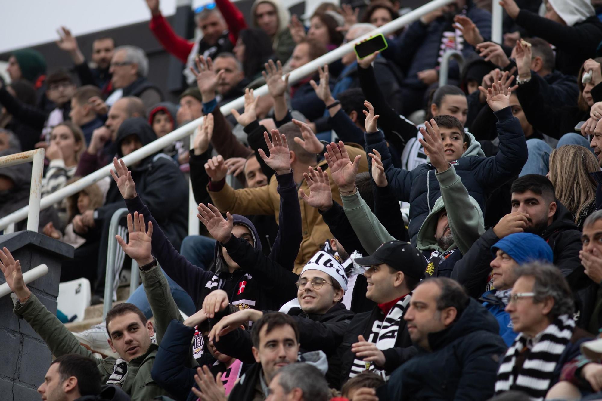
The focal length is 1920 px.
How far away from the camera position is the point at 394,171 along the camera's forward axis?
12883 mm

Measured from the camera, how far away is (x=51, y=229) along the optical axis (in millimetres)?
16891

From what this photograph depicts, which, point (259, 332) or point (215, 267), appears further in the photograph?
point (215, 267)

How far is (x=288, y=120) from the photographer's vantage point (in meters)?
15.4

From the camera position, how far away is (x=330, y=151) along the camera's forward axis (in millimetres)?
12164

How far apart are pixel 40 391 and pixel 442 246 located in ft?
8.54

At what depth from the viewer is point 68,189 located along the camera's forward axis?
15164 mm

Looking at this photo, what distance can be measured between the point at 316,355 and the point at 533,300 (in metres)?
1.70

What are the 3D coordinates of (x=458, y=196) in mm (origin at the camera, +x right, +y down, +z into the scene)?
(888, -22, 10789)

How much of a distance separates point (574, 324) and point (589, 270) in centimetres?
67

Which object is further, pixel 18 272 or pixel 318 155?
pixel 318 155

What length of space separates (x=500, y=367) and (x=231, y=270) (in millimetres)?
4109

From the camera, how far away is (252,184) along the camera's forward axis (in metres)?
15.1

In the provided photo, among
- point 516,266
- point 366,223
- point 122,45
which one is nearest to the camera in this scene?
point 516,266

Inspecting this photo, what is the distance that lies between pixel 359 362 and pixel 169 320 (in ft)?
7.83

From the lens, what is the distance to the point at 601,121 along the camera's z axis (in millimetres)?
11352

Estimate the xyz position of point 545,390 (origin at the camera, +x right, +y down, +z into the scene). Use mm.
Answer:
(1027, 801, 8055)

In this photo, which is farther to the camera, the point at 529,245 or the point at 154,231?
the point at 154,231

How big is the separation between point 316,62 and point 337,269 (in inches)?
205

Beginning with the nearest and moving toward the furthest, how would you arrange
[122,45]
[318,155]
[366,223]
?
[366,223], [318,155], [122,45]

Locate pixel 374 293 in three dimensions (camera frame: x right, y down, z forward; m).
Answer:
(0.39, 0.50, 10.17)

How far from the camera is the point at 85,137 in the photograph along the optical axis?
21.5 meters

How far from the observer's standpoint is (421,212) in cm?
1230
